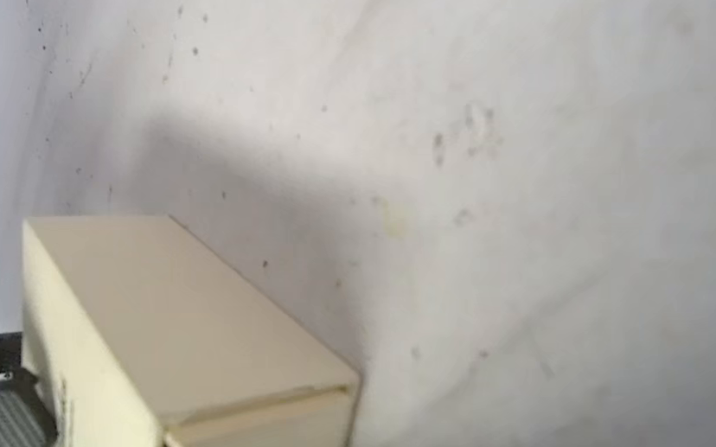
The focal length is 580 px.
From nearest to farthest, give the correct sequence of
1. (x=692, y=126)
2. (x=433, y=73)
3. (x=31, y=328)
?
(x=692, y=126), (x=433, y=73), (x=31, y=328)

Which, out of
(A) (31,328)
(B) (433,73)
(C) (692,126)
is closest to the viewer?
(C) (692,126)

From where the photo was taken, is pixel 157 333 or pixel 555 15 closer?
pixel 555 15

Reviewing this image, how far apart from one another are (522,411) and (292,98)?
6.1 cm

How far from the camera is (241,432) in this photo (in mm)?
79

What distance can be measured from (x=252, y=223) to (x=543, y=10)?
2.51 inches

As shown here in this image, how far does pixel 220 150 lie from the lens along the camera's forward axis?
12.4cm

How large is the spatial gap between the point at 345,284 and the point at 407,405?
0.068ft

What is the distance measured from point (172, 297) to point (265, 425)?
0.035 m

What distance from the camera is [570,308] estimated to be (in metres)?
0.068

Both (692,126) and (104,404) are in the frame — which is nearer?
(692,126)

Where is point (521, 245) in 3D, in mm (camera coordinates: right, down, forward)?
(18, 3, 72)

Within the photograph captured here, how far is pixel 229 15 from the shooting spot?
0.120 metres

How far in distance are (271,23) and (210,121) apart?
27mm

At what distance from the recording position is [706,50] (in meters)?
0.059

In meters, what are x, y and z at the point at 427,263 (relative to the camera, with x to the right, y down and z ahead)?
(0.009, 0.005, 0.083)

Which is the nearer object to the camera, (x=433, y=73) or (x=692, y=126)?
(x=692, y=126)

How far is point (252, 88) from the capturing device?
0.372 feet

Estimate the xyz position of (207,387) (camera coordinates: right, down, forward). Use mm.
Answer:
(-23, 23, 82)

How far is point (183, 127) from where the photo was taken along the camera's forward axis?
5.38 inches

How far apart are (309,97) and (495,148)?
38mm

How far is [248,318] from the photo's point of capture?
10.3cm

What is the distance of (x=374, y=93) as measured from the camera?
8.9 cm
